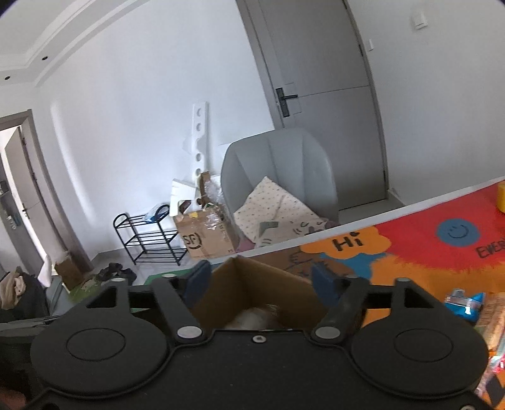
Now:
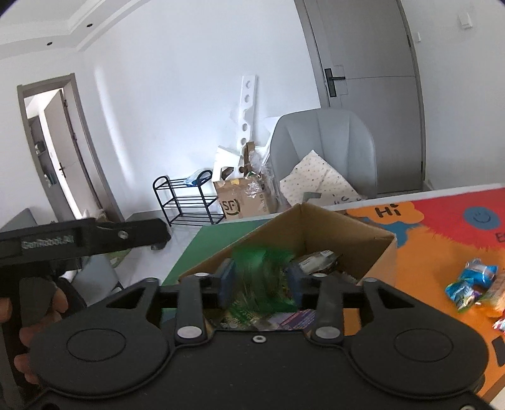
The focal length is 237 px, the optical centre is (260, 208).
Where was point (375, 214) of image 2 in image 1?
[333, 248]
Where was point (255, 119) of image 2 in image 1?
[209, 147]
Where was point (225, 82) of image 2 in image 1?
[176, 111]
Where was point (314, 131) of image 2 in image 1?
[266, 156]
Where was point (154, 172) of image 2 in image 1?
[113, 209]
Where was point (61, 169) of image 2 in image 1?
[24, 210]
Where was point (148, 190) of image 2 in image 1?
[110, 228]
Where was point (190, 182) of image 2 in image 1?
[149, 218]
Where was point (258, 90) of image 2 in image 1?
[209, 117]
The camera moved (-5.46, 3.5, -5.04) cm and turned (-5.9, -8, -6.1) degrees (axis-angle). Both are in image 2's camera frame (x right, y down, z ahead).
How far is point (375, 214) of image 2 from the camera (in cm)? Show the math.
Match in image 1: (333, 248)
Lens distortion: too large to triangulate
Depth ≈ 44.7 cm
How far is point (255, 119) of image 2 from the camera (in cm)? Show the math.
Match in image 1: (209, 147)
Lens distortion: small
Without the rotation = (209, 147) rotated by (5.9, 8, 6.1) degrees = (250, 118)
Shift in x = 250 - 255 = -5 px, too small to triangulate
Depth ≈ 183.3 cm
